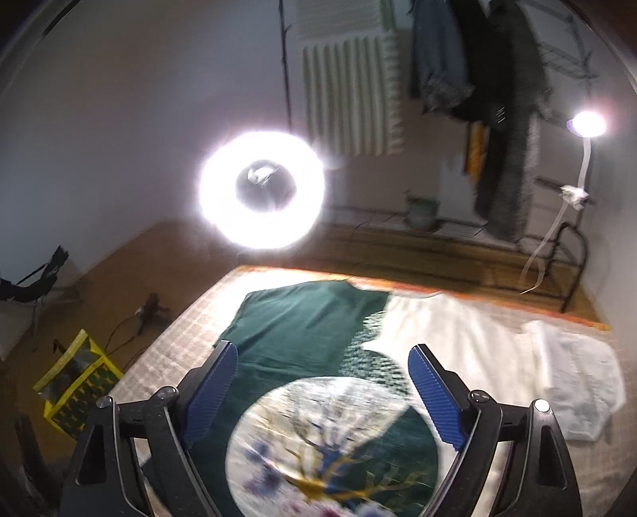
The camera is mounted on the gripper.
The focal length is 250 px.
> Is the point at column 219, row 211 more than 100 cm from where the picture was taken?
no
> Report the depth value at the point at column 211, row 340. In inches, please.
The depth is 16.8 in.
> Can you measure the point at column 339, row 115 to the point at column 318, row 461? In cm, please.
Close to 108.6 cm.
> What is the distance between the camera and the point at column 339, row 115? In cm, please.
Looks like 86.0 cm.
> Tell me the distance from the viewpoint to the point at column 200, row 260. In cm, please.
It's roughly 130.8 cm from the lens.
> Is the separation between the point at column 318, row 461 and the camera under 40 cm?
yes
